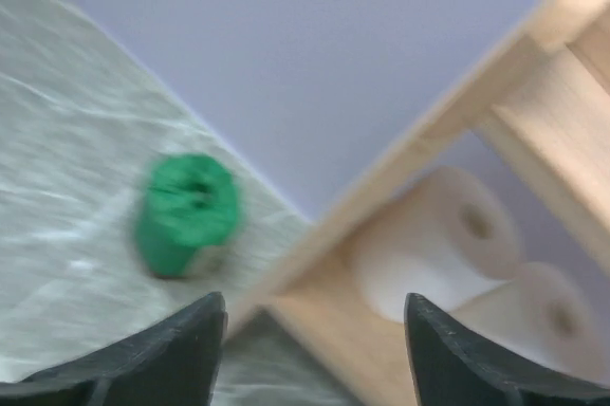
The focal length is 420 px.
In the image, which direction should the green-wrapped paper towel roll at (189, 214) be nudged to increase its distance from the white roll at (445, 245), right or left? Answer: Left.
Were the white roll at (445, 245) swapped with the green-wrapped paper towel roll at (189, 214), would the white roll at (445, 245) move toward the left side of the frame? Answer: Yes.
